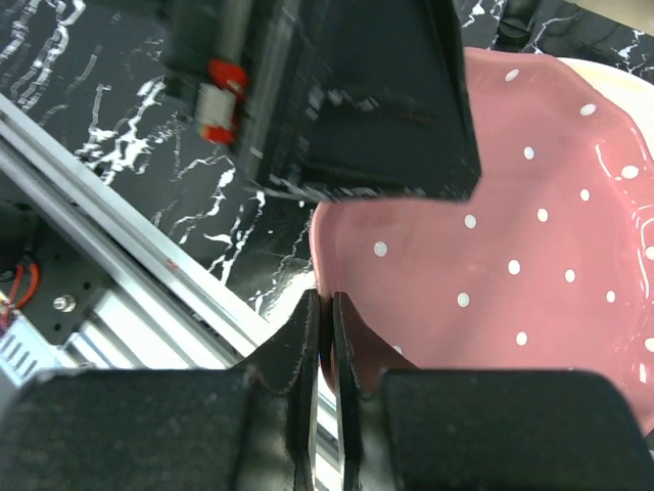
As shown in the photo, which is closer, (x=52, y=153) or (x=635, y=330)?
(x=635, y=330)

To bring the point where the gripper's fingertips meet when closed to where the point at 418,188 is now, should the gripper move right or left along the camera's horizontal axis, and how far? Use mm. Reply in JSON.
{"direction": "right", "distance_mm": 28}

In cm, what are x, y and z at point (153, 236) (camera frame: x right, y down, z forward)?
(-13.9, -1.0, 31.2)

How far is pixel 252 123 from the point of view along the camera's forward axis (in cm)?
8.5

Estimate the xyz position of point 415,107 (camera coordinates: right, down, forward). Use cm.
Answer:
(2.3, -3.8, 10.7)

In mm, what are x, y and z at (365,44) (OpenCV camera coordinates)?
(8, -48, 92)

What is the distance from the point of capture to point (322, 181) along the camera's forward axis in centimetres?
10.2

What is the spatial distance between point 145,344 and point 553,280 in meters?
0.273

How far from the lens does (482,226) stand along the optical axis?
6.80 inches

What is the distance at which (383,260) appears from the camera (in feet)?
0.522

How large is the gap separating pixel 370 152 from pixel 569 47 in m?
0.236

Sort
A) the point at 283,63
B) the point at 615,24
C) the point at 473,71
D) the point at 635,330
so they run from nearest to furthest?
the point at 283,63 → the point at 473,71 → the point at 635,330 → the point at 615,24

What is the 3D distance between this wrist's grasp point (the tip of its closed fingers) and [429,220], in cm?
5.6

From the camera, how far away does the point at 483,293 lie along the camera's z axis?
0.557 feet

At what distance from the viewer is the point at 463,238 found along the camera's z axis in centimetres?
17.0

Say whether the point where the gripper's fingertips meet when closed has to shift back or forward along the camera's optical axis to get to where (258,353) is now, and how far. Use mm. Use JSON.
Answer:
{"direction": "back", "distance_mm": 60}

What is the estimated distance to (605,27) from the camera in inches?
10.08

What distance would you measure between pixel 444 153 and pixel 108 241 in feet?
0.989

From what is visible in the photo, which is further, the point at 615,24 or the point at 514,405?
the point at 615,24

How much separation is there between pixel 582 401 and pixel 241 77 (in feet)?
0.315

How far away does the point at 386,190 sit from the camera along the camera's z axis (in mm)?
116

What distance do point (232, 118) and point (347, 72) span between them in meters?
0.031

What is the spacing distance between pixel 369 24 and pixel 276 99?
31 mm

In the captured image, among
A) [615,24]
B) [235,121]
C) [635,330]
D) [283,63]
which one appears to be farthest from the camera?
[615,24]

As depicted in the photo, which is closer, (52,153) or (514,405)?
(514,405)

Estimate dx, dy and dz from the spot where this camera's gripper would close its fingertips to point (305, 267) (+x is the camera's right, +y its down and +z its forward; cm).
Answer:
(-1.6, -0.7, 13.0)

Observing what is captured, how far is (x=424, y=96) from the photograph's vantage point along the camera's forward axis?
0.349 ft
